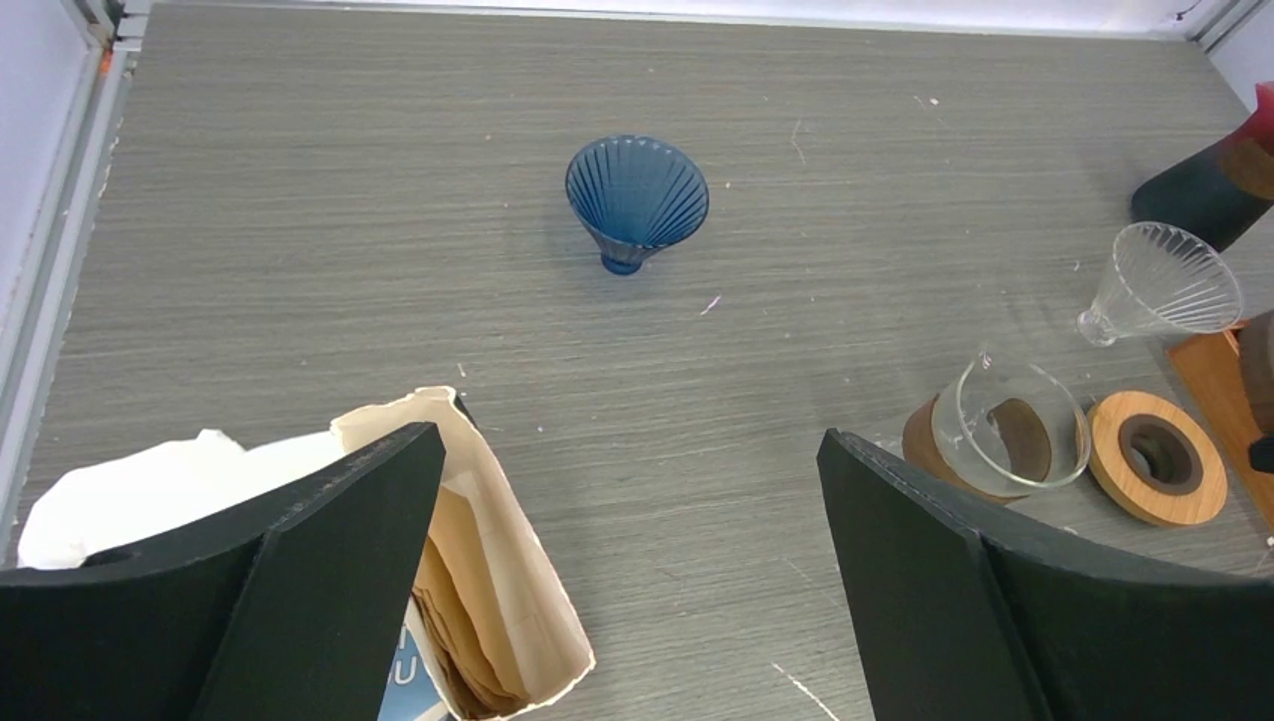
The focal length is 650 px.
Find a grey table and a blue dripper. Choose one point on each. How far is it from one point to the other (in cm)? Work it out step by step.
Grey table: at (301, 226), depth: about 46.6 cm
Blue dripper: at (637, 200), depth: about 46.4 cm
Difference across the image: about 24.4 cm
Depth difference = 46.6 - 46.4 = 0.2 cm
Total distance = sqrt(difference across the image^2 + depth difference^2) = sqrt(24.4^2 + 0.2^2) = 24.4 cm
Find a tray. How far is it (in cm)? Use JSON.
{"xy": [1214, 361], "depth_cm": 49.7}
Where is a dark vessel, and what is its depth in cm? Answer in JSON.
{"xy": [1210, 177], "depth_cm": 54.2}
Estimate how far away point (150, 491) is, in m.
0.349
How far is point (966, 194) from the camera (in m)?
0.584
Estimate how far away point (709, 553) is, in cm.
40.3
